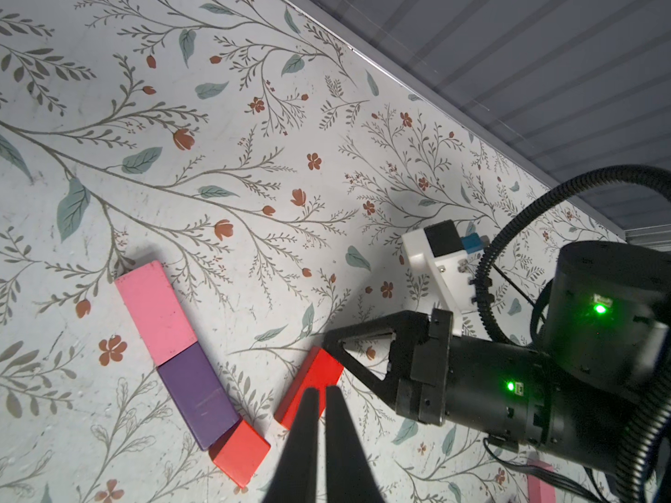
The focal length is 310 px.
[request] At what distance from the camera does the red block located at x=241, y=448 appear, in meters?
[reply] 0.213m
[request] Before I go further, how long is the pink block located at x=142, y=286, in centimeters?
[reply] 5.9cm
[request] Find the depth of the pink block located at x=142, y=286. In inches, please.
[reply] 8.0in
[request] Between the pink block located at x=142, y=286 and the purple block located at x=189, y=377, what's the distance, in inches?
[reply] 2.5in
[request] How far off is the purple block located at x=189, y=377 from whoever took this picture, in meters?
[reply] 0.207m
